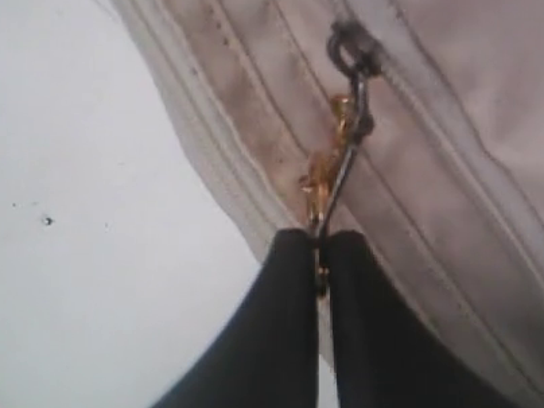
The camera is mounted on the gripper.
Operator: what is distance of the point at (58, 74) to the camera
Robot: Around 11.7 in.
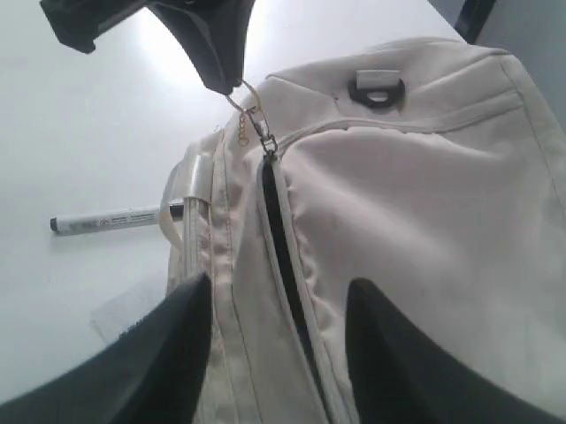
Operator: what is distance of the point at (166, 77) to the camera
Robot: Around 23.2 in.
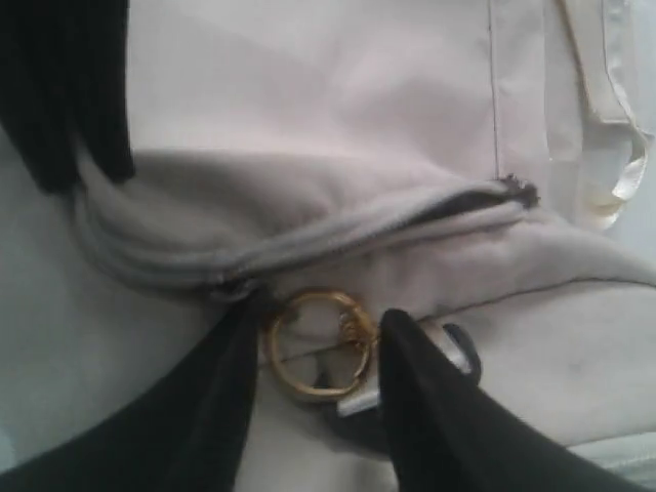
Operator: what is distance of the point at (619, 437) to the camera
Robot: Around 5.3 in.
